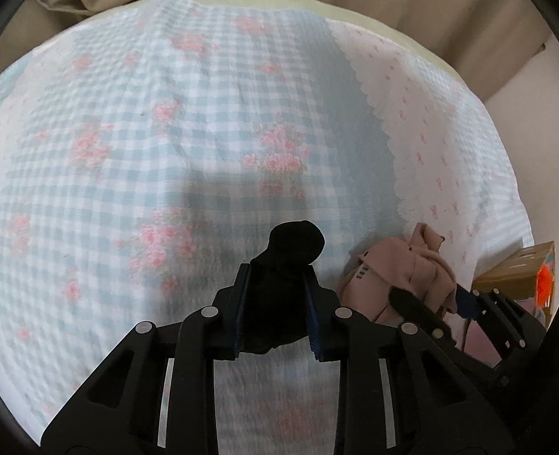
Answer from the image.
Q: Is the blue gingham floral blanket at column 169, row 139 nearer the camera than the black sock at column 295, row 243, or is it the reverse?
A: That would be the black sock.
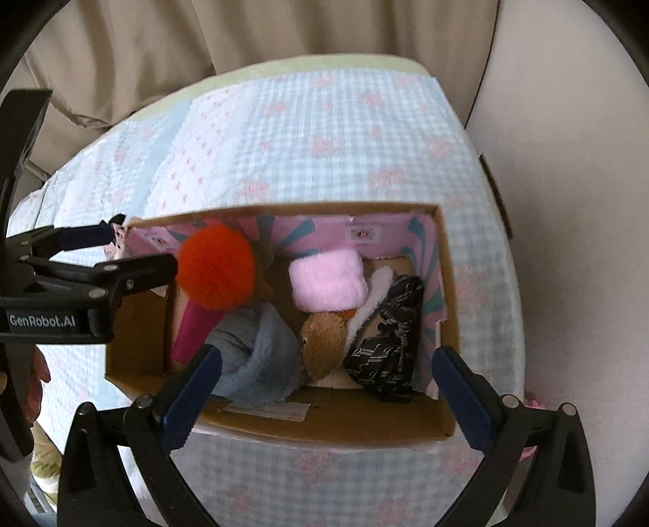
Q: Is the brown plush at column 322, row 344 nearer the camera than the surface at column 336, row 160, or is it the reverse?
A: That would be the brown plush at column 322, row 344.
